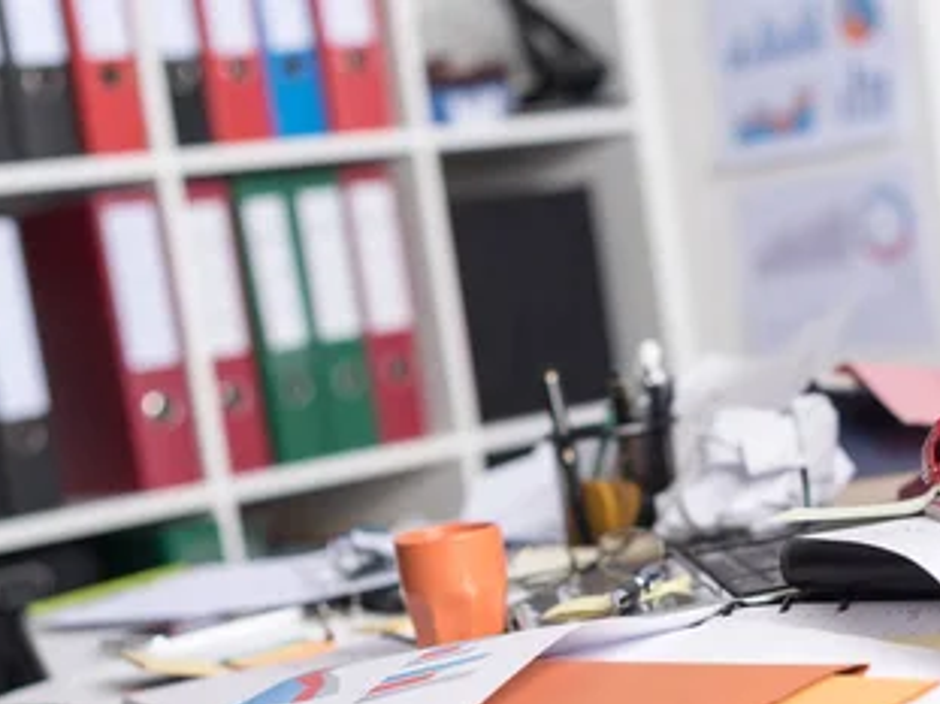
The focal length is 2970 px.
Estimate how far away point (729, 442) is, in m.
1.546
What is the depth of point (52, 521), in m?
2.197
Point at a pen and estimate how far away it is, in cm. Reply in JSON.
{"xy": [566, 457], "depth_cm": 162.7}
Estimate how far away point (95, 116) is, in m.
2.211
